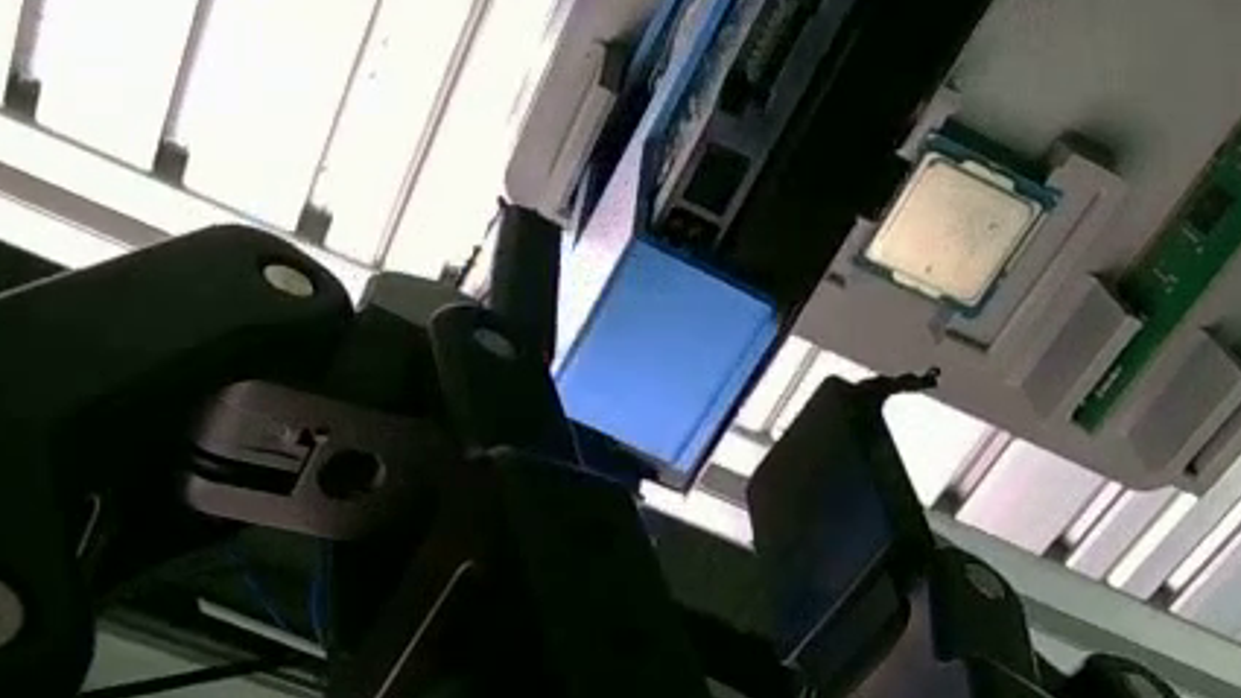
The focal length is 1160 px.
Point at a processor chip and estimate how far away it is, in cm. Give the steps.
Pixel: (956, 223)
Edge pixels: (917, 290), (988, 172)
Size in the image = √((988 - 917)² + (290 - 172)²) = 138 px
True size ≈ 3.2 cm
Depth = focal length × true size / size in the image = 1160 × 3.2 / 138 = 26.9 cm
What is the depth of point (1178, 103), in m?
0.270
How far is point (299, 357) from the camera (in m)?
0.102
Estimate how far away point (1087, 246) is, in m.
0.289
